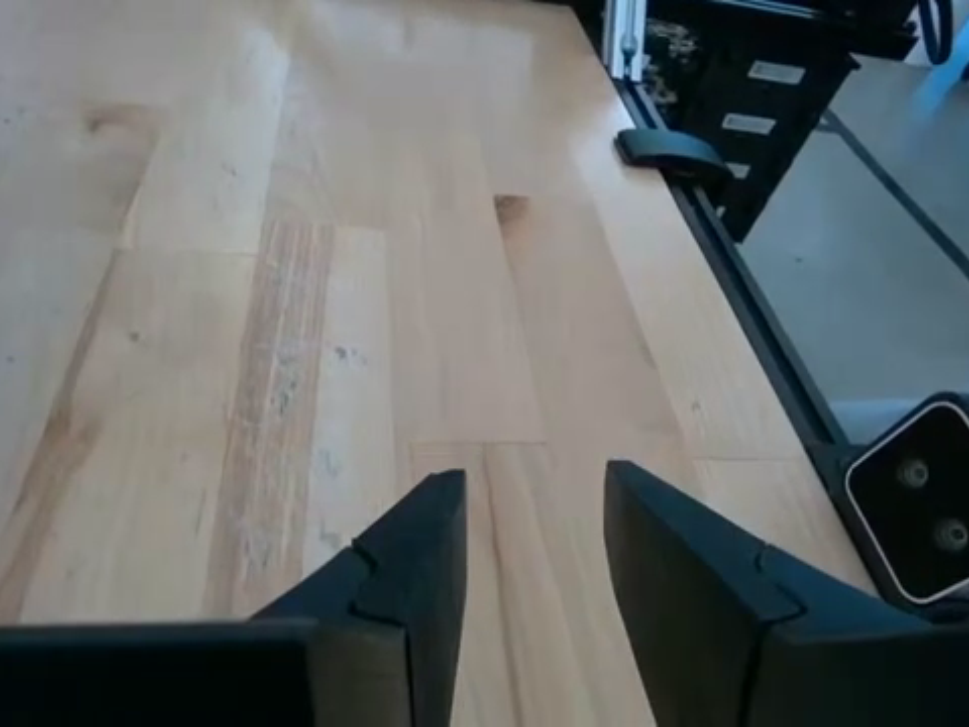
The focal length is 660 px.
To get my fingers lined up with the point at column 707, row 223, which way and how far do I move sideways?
Right by 9.9 cm.
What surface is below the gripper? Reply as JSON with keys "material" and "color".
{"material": "wood", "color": "light brown"}
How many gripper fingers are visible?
Two gripper fingers are visible.
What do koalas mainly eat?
Koalas mainly eat eucalyptus leaves.
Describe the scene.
A robot gripper's two dark fingers reach over a bare, light wooden surface made of joined planks. A black rail runs along the right edge, with a dark device with two round lenses near the bottom right. Beyond it are a grey floor and a dark unit with pale labels.
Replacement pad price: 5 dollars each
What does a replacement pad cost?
5 dollars each
